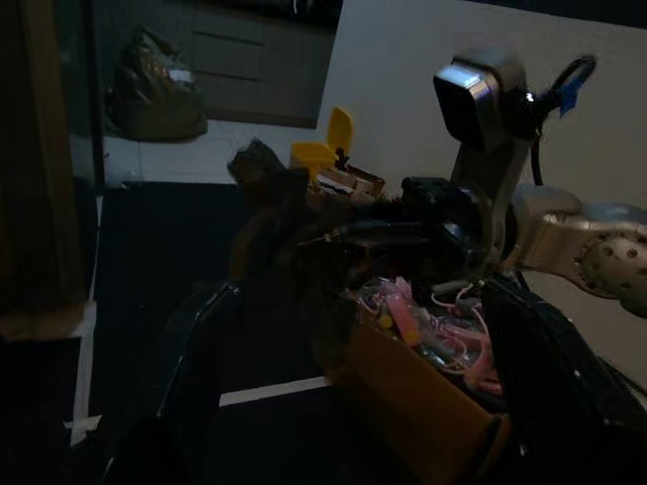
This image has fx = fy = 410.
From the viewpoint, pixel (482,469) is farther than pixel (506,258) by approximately 63.1 centimetres.
